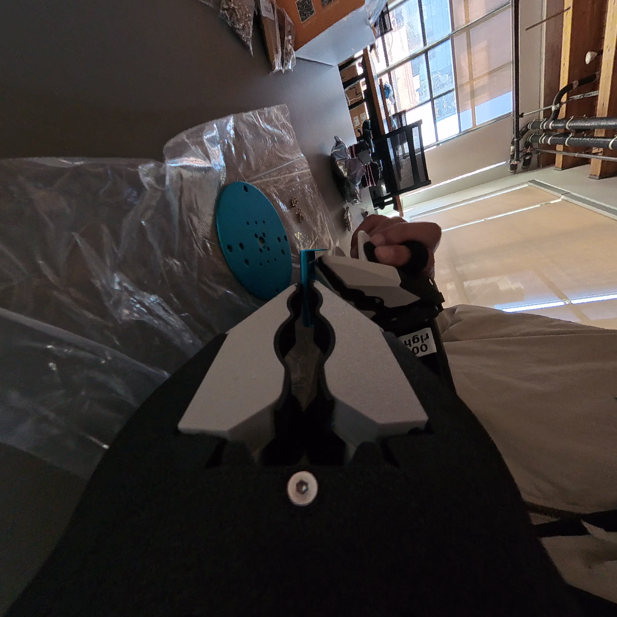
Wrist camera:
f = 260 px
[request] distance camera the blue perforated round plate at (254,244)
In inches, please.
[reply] Depth: 6.6 in.
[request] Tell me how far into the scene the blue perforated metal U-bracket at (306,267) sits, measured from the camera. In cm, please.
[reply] About 15.0 cm from the camera.
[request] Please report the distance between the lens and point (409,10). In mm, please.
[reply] Looks like 4438 mm.
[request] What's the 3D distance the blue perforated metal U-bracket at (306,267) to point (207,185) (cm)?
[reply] I get 6.9 cm.
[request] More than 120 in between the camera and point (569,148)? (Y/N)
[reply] Y.
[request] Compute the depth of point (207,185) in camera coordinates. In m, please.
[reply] About 0.140 m from the camera.
